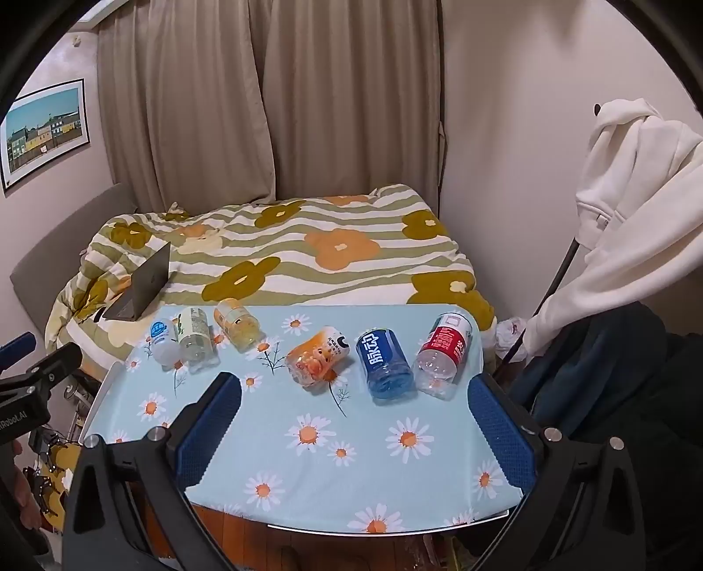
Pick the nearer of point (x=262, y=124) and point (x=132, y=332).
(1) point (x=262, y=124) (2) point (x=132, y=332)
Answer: (2) point (x=132, y=332)
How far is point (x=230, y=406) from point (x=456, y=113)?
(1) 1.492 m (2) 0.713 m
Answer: (1) 1.492 m
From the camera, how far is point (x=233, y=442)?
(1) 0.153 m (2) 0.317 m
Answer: (2) 0.317 m
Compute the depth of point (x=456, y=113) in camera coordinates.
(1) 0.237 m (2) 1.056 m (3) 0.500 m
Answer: (2) 1.056 m
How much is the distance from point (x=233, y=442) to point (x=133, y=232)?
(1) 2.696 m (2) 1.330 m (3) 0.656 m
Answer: (2) 1.330 m
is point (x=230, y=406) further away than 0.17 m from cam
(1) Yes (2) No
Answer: (2) No
